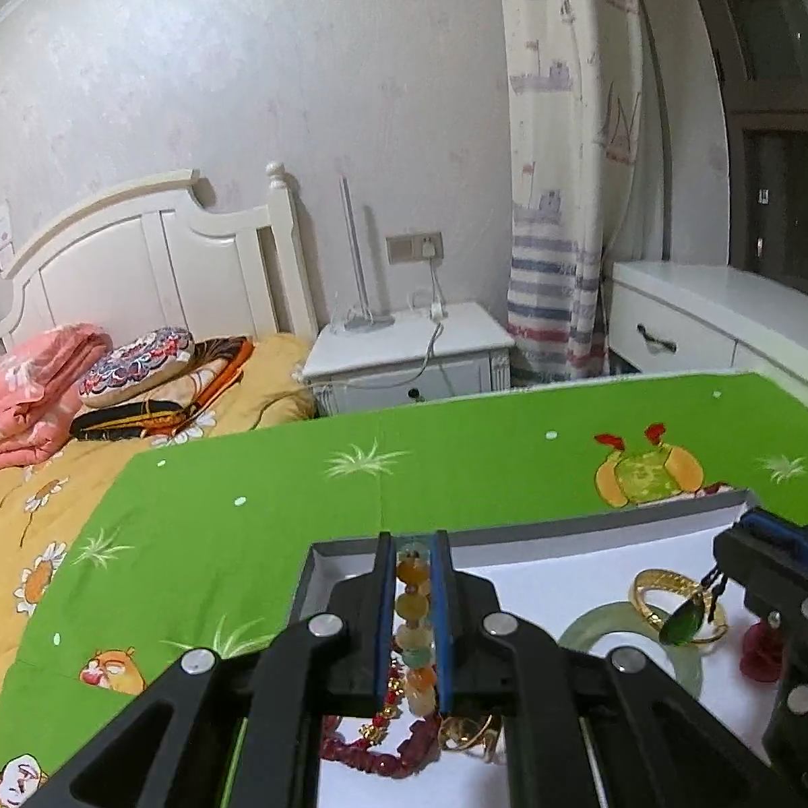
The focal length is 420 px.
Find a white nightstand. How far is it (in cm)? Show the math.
Location: (353, 369)
Endpoints: (302, 373), (514, 341)
Span in the image = sqrt((514 - 302)^2 + (373 - 341)^2) = 214 px
Real span: about 52.4 cm
Distance from the camera = focal length * real span / span in the image = 420 * 52.4 / 214 = 102.8 cm
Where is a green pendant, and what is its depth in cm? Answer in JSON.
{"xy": [682, 625], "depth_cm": 14.4}
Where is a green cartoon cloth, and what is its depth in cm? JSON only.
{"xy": [192, 552], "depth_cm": 28.1}
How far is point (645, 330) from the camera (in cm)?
69.5
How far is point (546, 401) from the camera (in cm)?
39.7
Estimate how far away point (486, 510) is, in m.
0.29
